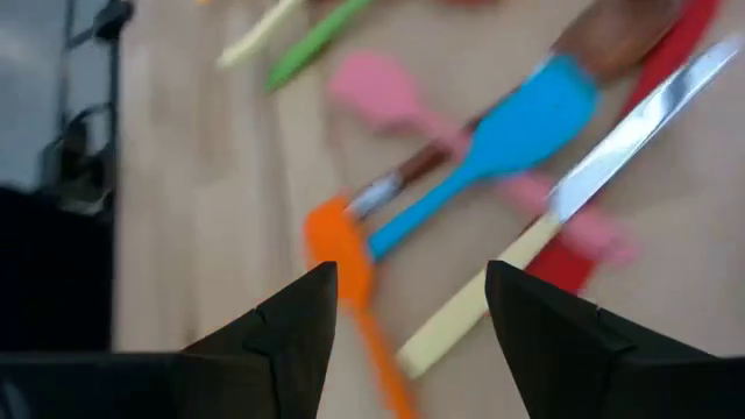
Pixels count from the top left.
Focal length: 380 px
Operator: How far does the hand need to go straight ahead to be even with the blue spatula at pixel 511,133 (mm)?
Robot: 105mm
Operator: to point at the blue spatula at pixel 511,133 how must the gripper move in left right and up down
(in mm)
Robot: right: 61mm and up: 25mm
